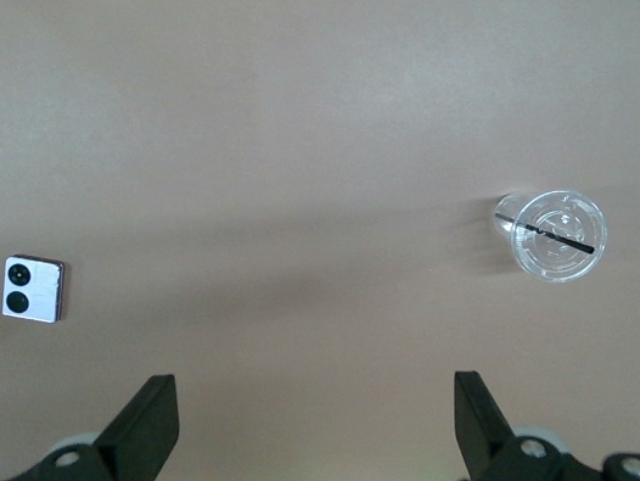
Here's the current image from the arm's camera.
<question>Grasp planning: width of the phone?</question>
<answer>about 8.0 cm</answer>
